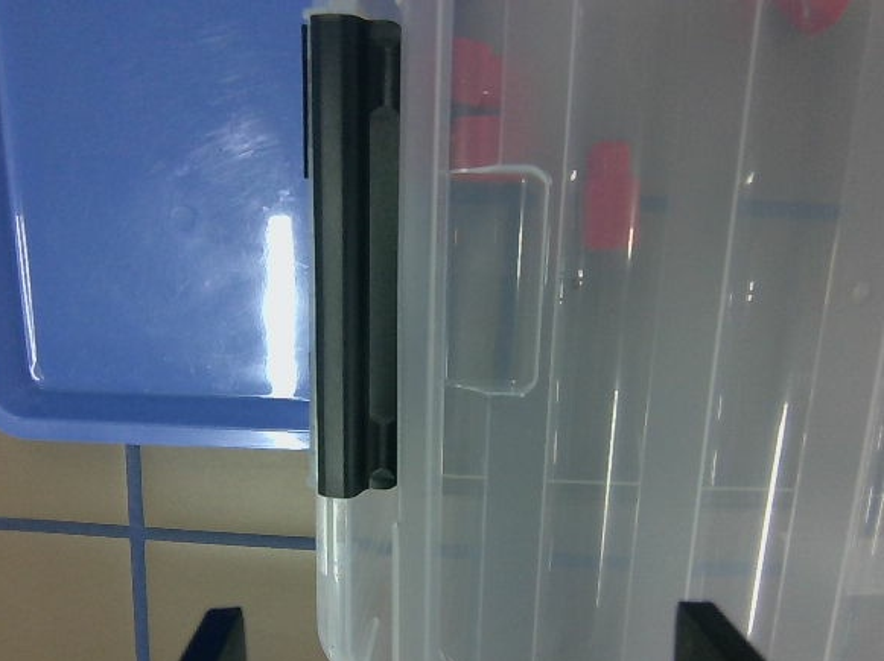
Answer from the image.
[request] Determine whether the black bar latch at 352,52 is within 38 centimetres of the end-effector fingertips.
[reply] yep
